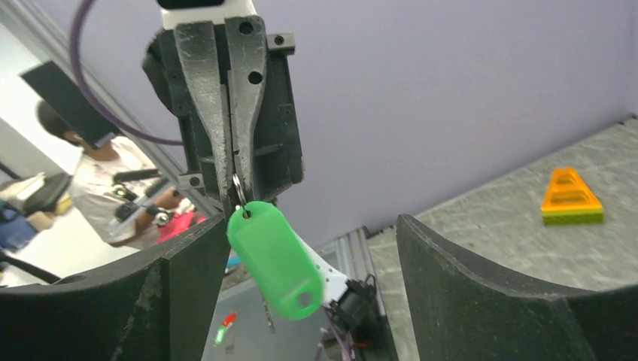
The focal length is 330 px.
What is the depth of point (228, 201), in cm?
12.9
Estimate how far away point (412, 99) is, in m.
0.73
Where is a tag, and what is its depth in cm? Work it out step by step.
Location: (266, 246)
Opposite edges: (242, 208), (312, 313)
Size in pixels = sqrt((312 - 242)^2 + (313 - 208)^2) = 126 px
Physical size: about 4.7 cm
Depth = focal length * physical size / size in pixels = 330 * 4.7 / 126 = 12.3 cm
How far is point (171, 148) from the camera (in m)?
0.71
